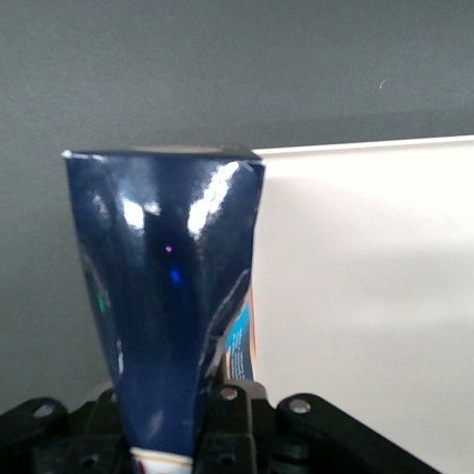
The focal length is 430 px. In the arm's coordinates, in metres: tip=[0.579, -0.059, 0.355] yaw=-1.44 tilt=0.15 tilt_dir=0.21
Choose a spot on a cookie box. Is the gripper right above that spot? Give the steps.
Cookie box: at (170, 300)
Where the gripper would land: (179, 354)
Offset right in the picture ≈ 0.005 m (measured parallel to the ground, though from here the point appears left of the landing spot)
Offset up in the picture ≈ 0.037 m
Picture right, in the arm's axes = (cos(yaw), sin(yaw)) = (cos(-1.44), sin(-1.44)) = (0.130, -0.991)
Picture up, in the arm's axes = (-sin(yaw), cos(yaw)) = (0.991, 0.130)
Move = offset right × picture right + offset up × picture up = 0.005 × (0.130, -0.991) + 0.037 × (0.991, 0.130) = (0.037, 0.000) m
New position = tip + move = (0.579, -0.059) + (0.037, 0.000) = (0.616, -0.059) m
Distance to move = √(0.037² + 0.000²) = 0.037 m
Lined up (within 0.02 m)? 0.037 ≥ 0.02, so no
